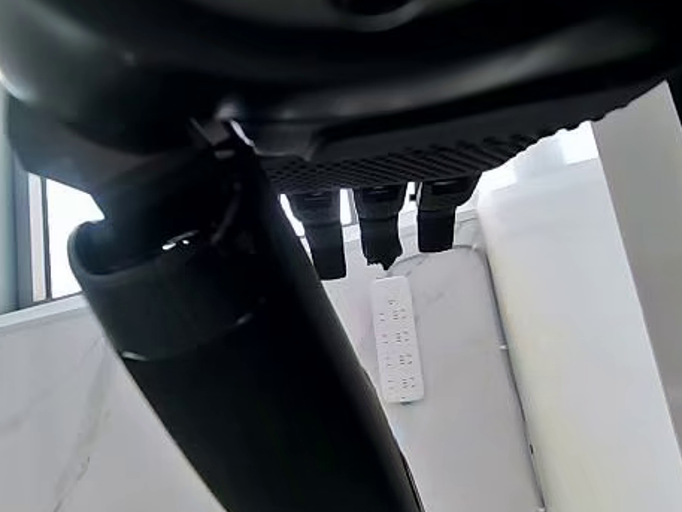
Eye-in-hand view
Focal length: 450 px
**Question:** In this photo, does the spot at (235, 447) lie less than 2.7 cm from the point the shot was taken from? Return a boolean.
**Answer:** false

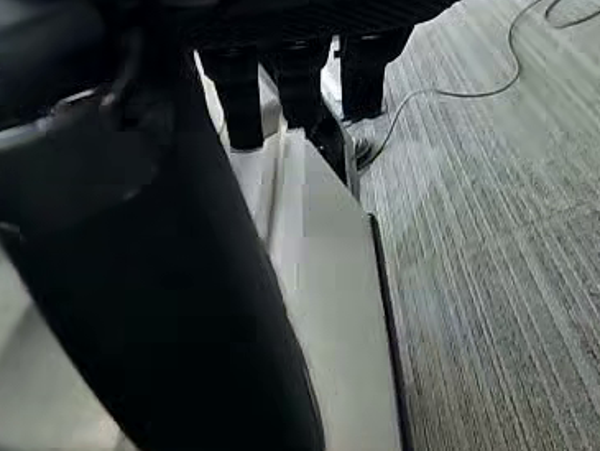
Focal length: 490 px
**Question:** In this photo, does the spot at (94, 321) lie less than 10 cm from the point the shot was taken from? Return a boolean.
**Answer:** true

